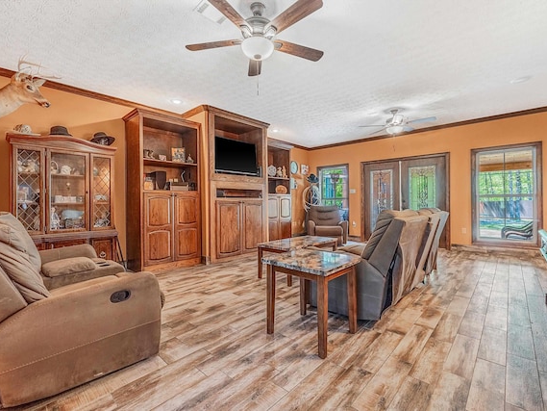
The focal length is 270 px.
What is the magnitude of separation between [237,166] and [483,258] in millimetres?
4610

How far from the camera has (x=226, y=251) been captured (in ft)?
15.4

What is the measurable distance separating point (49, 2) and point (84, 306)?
236 centimetres

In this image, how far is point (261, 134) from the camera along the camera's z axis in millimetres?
5449

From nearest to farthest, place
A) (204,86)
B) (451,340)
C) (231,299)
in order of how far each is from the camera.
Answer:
(451,340) < (231,299) < (204,86)

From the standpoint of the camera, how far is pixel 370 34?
8.43 ft

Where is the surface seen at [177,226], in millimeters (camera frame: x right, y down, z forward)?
(-1525, 334, 4295)

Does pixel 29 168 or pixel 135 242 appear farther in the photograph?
pixel 135 242

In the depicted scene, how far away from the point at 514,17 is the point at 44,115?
5.20m

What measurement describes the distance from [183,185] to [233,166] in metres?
0.96

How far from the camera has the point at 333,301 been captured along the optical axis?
2.46 m

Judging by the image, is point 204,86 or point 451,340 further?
point 204,86

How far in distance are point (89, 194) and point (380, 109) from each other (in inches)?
184

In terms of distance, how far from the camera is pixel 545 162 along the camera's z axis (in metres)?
4.60

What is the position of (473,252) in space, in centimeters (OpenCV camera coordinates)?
(387, 91, 524)

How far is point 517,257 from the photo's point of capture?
186 inches

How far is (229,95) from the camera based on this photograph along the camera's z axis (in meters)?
4.06

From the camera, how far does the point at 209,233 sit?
4470 millimetres

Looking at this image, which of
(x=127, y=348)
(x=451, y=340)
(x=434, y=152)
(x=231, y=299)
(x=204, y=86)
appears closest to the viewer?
(x=127, y=348)

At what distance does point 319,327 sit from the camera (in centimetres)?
179

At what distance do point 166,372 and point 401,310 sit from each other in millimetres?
2090

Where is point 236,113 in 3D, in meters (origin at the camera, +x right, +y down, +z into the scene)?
(-0.67, -1.65, 4.85)

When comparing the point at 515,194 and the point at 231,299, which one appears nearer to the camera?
the point at 231,299
